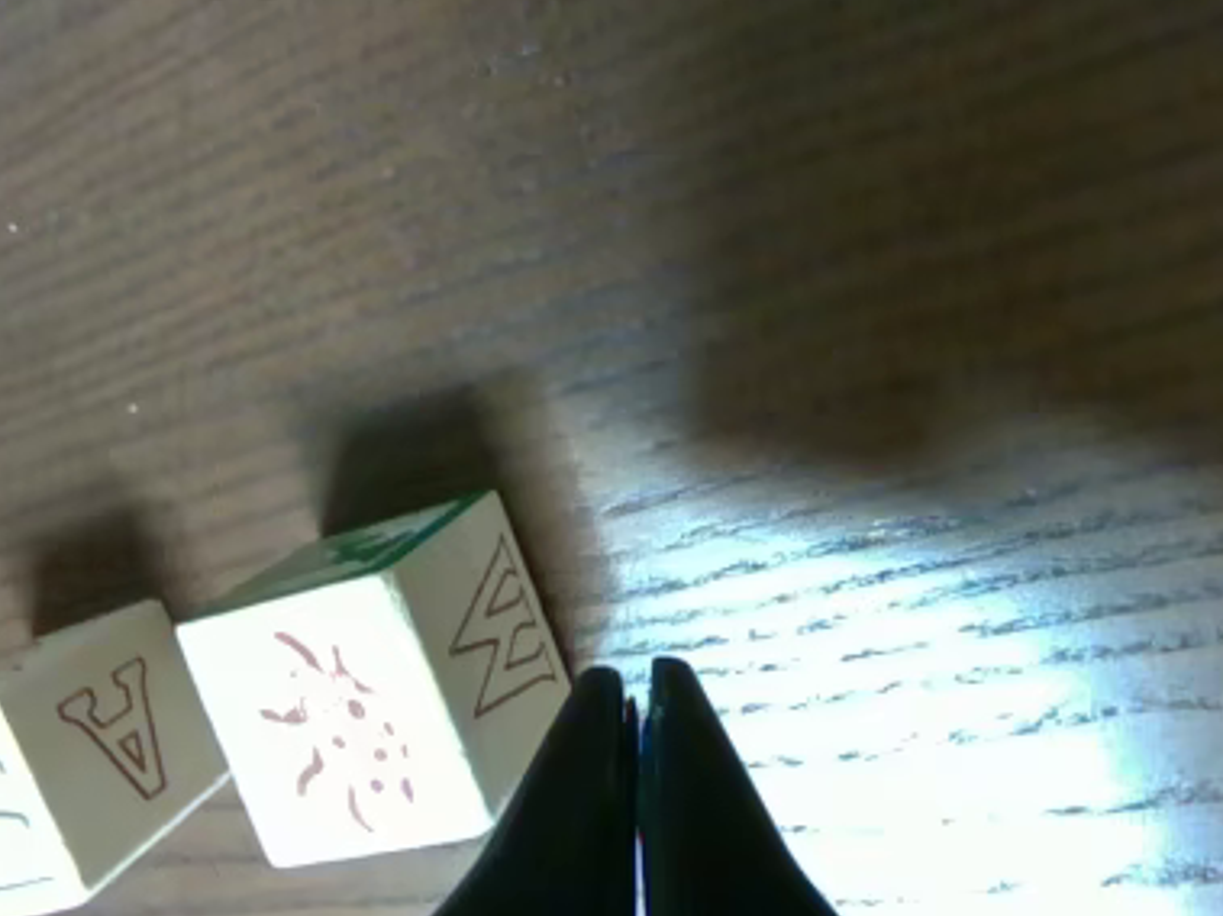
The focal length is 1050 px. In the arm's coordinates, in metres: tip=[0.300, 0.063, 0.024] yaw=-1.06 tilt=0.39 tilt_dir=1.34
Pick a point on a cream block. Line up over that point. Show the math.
Cream block: pixel (369, 682)
Where the gripper would land: (699, 609)
Offset right in the picture ≈ -0.028 m
Offset up in the picture ≈ 0.000 m
Picture right, in the arm's axes = (cos(yaw), sin(yaw)) = (cos(-1.06), sin(-1.06)) = (0.489, -0.872)
Picture up, in the arm's axes = (-sin(yaw), cos(yaw)) = (0.872, 0.489)
Move = offset right × picture right + offset up × picture up = -0.028 × (0.489, -0.872) + 0.000 × (0.872, 0.489) = (-0.014, 0.024) m
New position = tip + move = (0.300, 0.063) + (-0.014, 0.024) = (0.286, 0.087) m
Distance to move = √((-0.014)² + 0.024²) = 0.028 m
Lined up before the move (within 0.02 m)? 0.028 ≥ 0.02, so no
